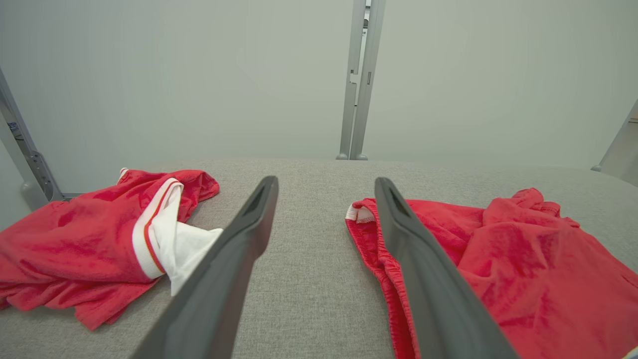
* **depth separation point column 278, row 337 to point column 454, row 46:** 19 inches
* **deeper object, point column 303, row 168 vs point column 100, row 22:** point column 100, row 22
* **sensor-to-point column 396, row 132 distance:** 31 inches
* **point column 501, row 163 camera depth:** 33 inches
* **point column 172, row 50 distance from lens:** 25 inches
* **point-to-point distance point column 278, row 337–point column 501, row 163:** 38 inches
* **distance between point column 303, row 168 and point column 396, row 132:** 18 inches
